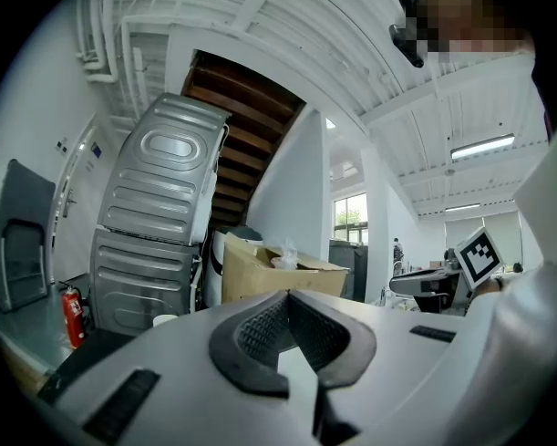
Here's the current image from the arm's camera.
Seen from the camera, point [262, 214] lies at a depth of 1.85 m.
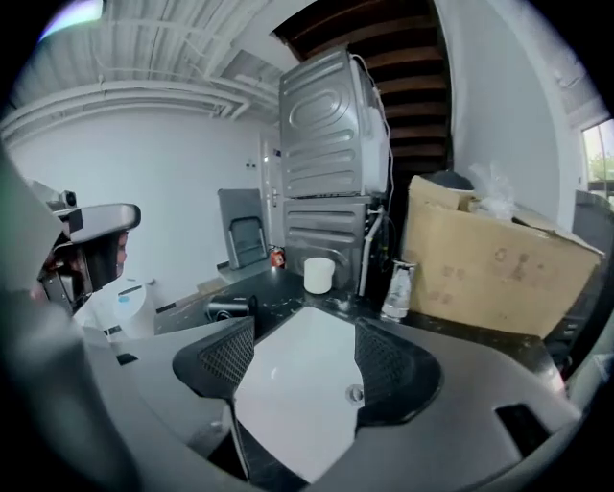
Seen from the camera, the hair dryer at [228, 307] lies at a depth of 0.27 m.
